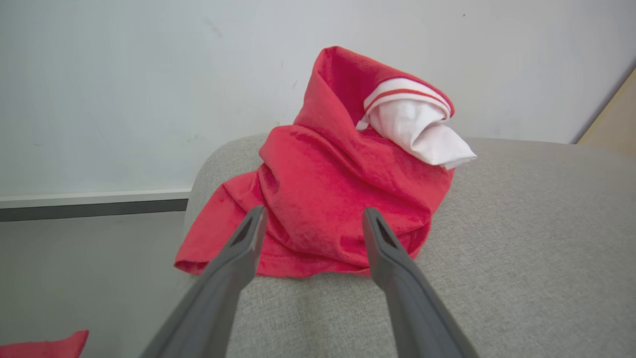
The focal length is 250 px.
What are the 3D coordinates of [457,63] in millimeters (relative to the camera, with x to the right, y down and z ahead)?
(357, -345, 598)

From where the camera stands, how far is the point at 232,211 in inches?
7.81

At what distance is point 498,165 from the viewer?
30.9cm

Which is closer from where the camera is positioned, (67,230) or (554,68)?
(67,230)

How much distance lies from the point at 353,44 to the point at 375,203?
470 mm

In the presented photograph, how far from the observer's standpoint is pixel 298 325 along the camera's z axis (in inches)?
5.50

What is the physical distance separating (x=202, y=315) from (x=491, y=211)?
256mm

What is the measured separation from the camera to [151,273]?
19.69 inches

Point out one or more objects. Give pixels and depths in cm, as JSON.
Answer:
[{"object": "seat", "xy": [521, 258], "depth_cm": 18.2}]

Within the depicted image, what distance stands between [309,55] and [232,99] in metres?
0.188

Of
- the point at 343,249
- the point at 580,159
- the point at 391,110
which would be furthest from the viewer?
the point at 580,159

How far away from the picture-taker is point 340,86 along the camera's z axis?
23.0 cm

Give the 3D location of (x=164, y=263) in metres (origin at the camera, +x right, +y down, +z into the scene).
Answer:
(-0.336, 0.142, 0.523)

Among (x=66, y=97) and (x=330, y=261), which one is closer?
(x=330, y=261)

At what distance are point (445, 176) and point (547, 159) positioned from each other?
0.282 meters

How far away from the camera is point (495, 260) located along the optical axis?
0.585ft

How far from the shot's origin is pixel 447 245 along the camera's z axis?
7.34 inches

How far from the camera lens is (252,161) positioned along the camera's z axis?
0.269m
